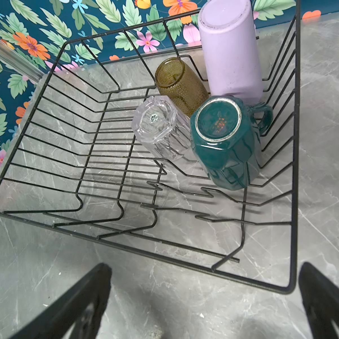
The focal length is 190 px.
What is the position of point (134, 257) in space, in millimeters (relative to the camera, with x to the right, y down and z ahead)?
(-55, 138, 340)

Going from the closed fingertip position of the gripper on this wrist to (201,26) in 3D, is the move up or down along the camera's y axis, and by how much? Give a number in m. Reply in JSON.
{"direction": "up", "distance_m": 0.197}

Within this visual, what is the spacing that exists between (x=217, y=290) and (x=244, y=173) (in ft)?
0.54

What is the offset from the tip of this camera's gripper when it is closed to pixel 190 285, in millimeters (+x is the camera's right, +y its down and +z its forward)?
(17, 112, 187)

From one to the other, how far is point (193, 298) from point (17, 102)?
0.82 meters

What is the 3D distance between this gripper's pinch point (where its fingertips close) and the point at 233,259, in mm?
153

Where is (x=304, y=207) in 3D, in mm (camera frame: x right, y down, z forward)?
(185, 48, 233)

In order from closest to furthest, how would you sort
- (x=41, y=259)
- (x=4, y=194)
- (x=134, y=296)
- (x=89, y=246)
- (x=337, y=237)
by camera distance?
(x=337, y=237), (x=134, y=296), (x=89, y=246), (x=41, y=259), (x=4, y=194)

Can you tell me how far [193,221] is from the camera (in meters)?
0.31

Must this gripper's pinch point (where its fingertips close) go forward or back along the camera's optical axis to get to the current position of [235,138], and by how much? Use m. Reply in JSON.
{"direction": "forward", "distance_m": 0.075}

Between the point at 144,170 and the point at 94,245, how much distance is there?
16.0cm

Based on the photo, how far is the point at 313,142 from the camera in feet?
0.81

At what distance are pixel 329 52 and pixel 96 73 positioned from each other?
0.57m

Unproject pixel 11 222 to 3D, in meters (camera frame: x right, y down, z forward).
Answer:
(-0.369, 0.117, 0.531)

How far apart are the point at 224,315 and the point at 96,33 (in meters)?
0.64

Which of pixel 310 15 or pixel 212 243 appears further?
pixel 310 15

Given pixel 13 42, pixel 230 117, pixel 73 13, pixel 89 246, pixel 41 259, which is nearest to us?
pixel 230 117

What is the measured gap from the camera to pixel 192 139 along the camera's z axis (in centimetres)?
19.1

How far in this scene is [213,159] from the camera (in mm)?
185

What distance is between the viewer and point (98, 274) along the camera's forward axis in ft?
0.31

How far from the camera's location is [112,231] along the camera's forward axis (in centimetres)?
37.8

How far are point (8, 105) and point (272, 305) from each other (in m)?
0.89

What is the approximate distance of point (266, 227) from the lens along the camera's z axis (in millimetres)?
251

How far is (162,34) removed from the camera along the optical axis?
0.47 meters

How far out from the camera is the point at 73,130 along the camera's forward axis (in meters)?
0.54

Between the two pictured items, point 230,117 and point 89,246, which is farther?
point 89,246

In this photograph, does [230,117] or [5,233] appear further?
[5,233]
